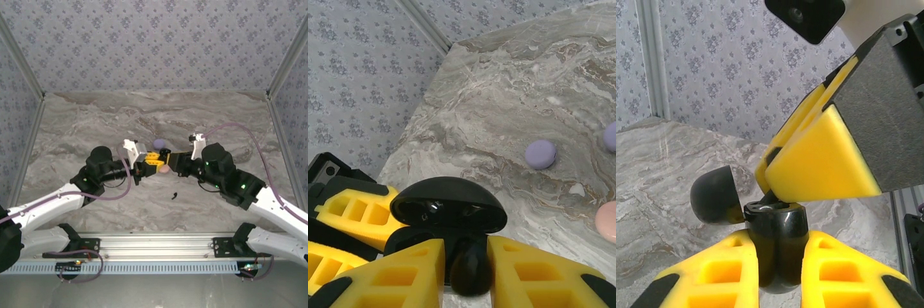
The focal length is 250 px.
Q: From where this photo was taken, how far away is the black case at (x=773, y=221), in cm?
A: about 8 cm
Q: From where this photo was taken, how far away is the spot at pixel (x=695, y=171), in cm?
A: about 55 cm
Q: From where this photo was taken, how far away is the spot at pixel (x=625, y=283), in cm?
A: about 33 cm
